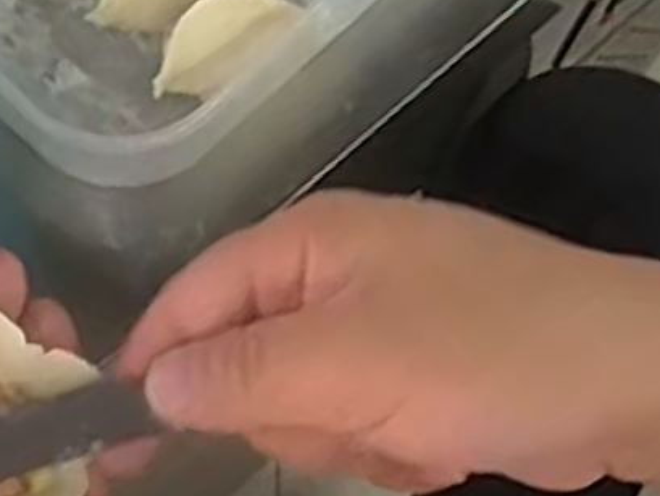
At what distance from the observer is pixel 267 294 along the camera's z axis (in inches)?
11.46

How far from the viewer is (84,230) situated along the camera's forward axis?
39.6cm

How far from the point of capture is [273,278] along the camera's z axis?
0.290 meters

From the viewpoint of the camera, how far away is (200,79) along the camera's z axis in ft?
1.161

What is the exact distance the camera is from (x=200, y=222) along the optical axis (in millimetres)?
363

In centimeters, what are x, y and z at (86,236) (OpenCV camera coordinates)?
(-8.6, -0.4, 39.7)

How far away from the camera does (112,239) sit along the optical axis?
397mm

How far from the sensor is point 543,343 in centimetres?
26.7

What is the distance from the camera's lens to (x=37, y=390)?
290 millimetres

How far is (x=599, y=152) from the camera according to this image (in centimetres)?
59.9
